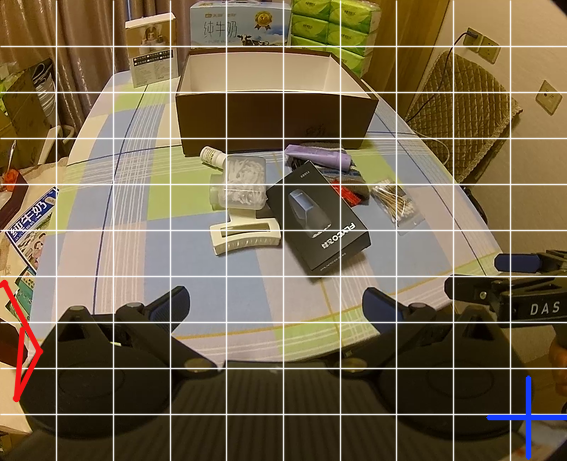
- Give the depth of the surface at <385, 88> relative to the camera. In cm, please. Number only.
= 95.8
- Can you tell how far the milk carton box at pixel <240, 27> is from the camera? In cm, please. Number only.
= 55.0
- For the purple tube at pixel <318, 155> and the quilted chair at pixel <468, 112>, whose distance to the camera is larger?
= quilted chair
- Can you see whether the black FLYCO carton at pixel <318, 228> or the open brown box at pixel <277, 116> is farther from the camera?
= open brown box
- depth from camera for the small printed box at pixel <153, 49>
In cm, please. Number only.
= 50.3
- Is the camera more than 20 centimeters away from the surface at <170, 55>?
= Yep.
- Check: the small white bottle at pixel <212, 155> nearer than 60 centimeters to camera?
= Yep.
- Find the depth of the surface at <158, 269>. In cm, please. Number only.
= 30.8
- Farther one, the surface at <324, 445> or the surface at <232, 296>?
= surface at <232, 296>
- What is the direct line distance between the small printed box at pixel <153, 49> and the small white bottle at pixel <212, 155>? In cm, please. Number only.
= 40.1
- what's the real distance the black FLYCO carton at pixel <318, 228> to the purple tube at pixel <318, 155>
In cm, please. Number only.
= 15.9
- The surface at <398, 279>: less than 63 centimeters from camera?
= Yep.
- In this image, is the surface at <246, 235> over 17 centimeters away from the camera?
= Yep.
